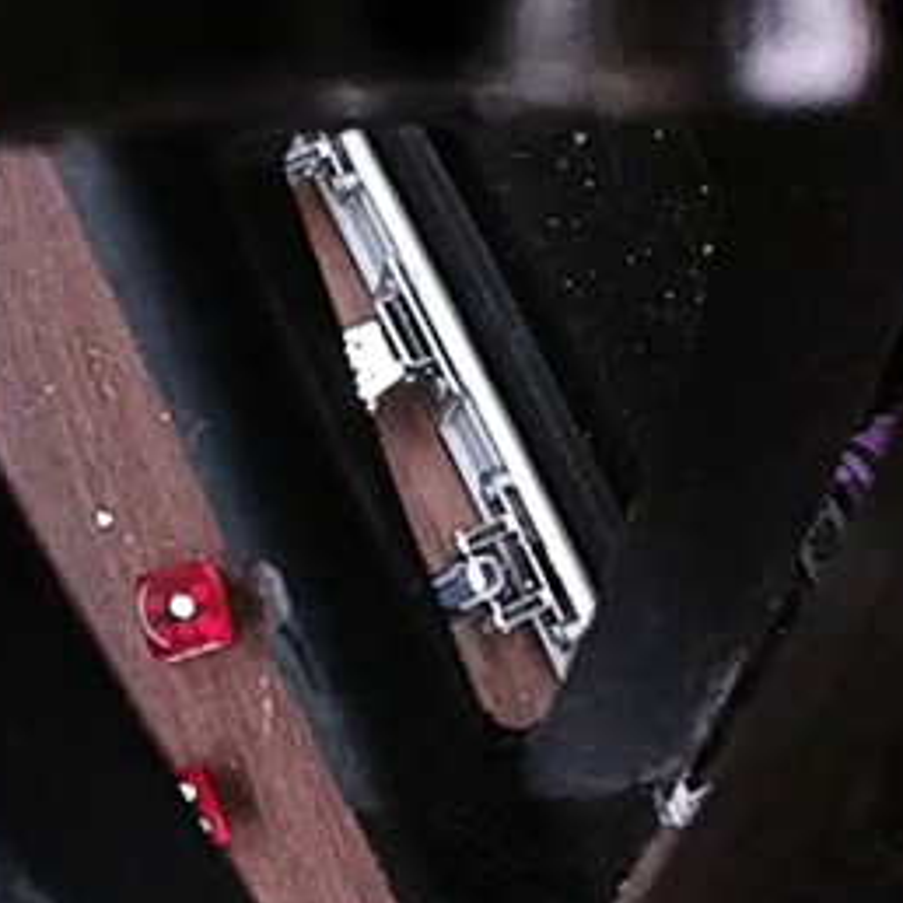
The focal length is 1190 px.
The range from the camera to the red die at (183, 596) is 21.6 centimetres.
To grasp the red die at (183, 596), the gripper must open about 1.7 centimetres.
